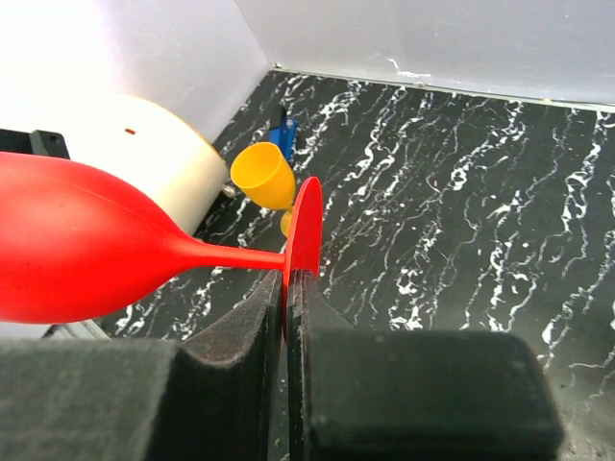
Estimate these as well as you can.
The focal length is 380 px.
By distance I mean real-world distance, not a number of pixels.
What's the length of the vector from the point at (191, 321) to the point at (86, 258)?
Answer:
21.6in
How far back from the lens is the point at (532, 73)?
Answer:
24.1in
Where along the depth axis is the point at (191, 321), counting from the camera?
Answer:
26.1in
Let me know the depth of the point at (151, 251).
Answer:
6.2in
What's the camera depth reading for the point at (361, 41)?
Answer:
29.7in
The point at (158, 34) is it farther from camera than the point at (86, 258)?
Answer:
yes
